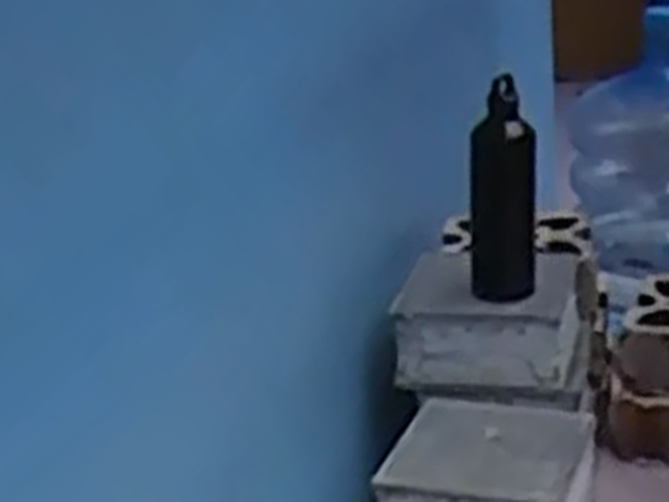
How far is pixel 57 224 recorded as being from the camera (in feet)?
3.425

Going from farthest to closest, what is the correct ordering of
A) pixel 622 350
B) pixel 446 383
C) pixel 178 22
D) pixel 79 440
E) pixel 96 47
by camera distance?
1. pixel 622 350
2. pixel 446 383
3. pixel 178 22
4. pixel 96 47
5. pixel 79 440

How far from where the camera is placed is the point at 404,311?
1.513 meters

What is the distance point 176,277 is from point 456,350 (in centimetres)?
37.1

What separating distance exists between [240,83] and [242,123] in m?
0.045

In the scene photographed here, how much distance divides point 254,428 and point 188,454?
0.619 feet

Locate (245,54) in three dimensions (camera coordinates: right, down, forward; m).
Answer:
(-0.100, -0.222, 1.541)

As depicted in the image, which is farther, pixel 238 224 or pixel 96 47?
pixel 238 224

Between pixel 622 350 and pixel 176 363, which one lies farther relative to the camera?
pixel 622 350

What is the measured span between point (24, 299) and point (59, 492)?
0.140 meters

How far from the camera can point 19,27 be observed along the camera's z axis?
1.007m

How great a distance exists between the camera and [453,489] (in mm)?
1318

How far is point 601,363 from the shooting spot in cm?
178.8

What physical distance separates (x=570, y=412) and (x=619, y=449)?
26.3 cm

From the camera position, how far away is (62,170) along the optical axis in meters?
1.072

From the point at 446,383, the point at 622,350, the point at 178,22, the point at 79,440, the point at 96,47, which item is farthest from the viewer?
the point at 622,350

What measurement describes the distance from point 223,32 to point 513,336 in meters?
0.464

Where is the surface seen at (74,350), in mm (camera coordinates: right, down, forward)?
(-193, 74, 1026)

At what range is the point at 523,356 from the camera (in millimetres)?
1514

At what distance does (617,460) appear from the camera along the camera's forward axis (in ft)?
5.576

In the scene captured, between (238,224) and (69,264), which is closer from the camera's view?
(69,264)

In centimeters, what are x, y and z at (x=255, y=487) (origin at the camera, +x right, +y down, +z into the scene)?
(-8.0, 24.2, 138.6)

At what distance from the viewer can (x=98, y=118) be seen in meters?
1.169
